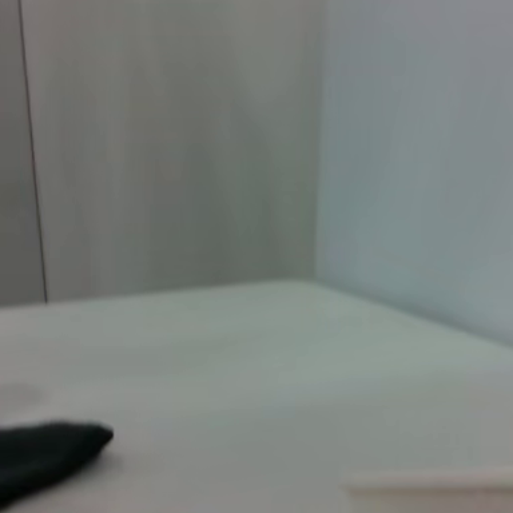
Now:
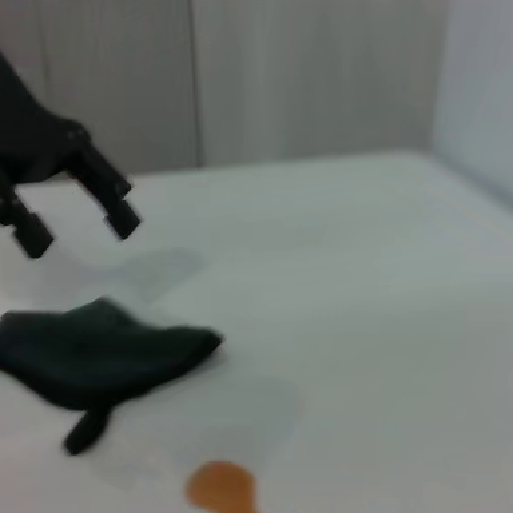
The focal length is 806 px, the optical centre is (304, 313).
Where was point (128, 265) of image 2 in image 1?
out of view
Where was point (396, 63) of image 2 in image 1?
[265, 204]
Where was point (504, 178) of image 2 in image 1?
[400, 287]
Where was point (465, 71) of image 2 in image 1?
[343, 190]
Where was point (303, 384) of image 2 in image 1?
[225, 477]
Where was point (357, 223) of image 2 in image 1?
[253, 330]
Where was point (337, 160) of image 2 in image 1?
[217, 285]
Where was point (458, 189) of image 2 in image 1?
[354, 300]
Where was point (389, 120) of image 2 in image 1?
[262, 263]
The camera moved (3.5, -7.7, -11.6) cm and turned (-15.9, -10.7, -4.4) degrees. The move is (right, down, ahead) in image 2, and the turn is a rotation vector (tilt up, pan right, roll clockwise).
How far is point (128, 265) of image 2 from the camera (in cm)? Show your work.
Same point in image 1: out of view, so can't triangulate
Depth by eye ≈ 64.3 cm
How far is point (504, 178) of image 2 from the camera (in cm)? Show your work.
Same point in image 1: (400, 287)
Lens distortion: small
Without the rotation = (400, 287) rotated by (15.9, 10.7, 4.4) degrees = (579, 63)
Shift in y = 63 − 178 = -115 px
Pixels from centre = 63 − 313 = -250 px
Depth = (focal length × move down − pixels from centre × move ahead) / shift = (806 × (-7.7) − (-250) × (-11.6)) / (-115) = (-6206.2 − 2900) / (-115) = -9106.2 / (-115) = 79.2 cm
